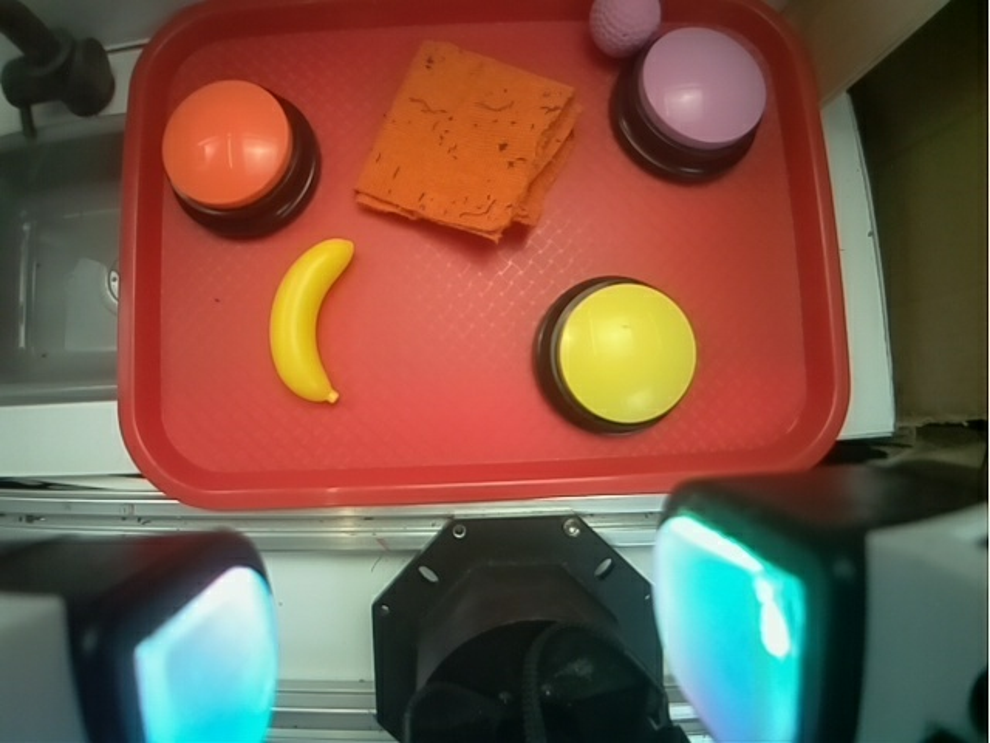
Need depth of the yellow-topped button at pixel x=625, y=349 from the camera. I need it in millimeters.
About 259 millimeters.
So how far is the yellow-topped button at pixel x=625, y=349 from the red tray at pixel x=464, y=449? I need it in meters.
About 0.103 meters apart.
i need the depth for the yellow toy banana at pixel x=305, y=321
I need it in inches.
The depth is 10.7 inches.
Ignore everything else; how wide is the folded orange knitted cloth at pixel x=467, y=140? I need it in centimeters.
Approximately 10.1 centimeters.
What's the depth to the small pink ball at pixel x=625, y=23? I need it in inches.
10.5 inches, roughly.
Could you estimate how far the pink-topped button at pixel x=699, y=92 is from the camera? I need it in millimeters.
266 millimeters or so.
